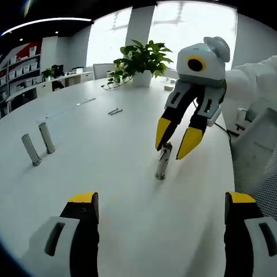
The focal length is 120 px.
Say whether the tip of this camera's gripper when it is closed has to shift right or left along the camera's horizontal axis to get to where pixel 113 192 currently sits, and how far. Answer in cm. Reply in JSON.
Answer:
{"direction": "left", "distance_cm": 6.1}

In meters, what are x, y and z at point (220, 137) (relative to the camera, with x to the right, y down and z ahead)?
(0.246, -0.005, 0.308)

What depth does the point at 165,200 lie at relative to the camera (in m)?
0.154

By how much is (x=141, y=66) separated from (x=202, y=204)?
0.797 m

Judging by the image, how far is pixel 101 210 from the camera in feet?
0.450

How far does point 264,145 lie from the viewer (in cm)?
16.4

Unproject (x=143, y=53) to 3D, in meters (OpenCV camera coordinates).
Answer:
(0.008, -0.590, 0.699)

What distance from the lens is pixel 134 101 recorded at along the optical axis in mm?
509

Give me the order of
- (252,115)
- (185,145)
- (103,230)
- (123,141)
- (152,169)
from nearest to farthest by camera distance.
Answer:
(103,230)
(185,145)
(152,169)
(123,141)
(252,115)

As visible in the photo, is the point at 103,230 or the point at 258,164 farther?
the point at 258,164

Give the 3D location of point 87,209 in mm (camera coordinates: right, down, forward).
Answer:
(-41, 52, 75)

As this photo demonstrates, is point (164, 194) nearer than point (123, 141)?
Yes

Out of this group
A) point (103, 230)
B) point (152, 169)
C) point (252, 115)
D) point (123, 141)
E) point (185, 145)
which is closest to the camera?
point (103, 230)

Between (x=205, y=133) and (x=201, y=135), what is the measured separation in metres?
0.208

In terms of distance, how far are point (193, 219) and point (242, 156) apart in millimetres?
215

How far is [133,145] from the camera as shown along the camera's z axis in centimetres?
25.6

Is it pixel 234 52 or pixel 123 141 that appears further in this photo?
pixel 234 52

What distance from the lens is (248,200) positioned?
0.060 meters

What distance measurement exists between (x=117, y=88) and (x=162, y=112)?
455 millimetres

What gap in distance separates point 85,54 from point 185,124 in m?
4.559

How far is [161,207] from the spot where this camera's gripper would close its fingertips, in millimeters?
46

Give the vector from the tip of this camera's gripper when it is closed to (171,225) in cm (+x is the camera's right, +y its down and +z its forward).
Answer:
(1.4, 5.0, 0.9)

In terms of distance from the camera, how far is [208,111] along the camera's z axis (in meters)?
0.153

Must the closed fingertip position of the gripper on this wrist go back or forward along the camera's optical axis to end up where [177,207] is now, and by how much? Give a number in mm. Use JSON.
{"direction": "forward", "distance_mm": 31}

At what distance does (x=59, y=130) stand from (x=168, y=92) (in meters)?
0.668

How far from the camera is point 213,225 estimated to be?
0.362 ft

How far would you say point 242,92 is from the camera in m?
0.167
